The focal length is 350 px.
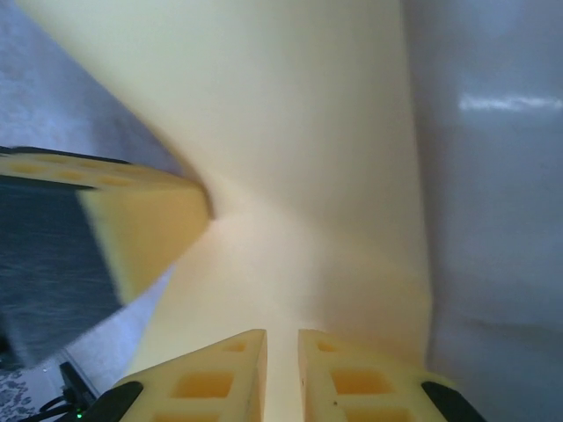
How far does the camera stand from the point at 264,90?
0.093 meters

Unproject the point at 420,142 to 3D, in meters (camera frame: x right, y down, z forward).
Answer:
(0.028, -0.014, 0.069)

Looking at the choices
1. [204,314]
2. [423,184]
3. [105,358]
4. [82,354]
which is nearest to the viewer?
[423,184]

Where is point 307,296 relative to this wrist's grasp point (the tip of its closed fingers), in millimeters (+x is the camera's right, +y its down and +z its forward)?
(7, -11, 9)

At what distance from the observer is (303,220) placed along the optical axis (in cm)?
9.6

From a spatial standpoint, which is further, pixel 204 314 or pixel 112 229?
pixel 204 314

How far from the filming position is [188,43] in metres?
0.108

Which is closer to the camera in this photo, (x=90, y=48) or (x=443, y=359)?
(x=443, y=359)

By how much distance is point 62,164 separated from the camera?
0.353ft

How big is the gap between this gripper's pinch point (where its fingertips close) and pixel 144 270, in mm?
43

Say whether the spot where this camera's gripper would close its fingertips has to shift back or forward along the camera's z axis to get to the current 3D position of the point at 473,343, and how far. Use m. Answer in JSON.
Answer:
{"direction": "back", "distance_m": 0.021}

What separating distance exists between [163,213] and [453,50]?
0.270ft

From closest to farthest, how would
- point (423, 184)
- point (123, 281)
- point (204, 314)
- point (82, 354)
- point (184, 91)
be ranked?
point (423, 184), point (123, 281), point (184, 91), point (204, 314), point (82, 354)

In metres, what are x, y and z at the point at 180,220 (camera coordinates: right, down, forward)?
(-0.032, 0.002, 0.109)

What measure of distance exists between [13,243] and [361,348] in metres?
0.083

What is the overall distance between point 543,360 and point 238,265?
8.7 cm

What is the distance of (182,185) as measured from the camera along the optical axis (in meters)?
0.116

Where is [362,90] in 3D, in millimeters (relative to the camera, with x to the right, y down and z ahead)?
(17, -27, 74)

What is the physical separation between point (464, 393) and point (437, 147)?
0.055 meters

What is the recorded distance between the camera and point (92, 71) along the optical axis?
0.517ft

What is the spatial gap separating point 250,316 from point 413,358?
2.38 inches

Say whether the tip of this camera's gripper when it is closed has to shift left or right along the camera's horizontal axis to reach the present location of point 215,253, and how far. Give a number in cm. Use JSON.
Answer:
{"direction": "left", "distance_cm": 2.6}

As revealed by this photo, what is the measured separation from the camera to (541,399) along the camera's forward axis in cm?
6.7

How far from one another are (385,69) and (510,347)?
0.061 metres

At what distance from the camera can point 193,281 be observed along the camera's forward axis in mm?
147

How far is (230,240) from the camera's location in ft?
0.396

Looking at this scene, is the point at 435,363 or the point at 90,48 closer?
the point at 435,363
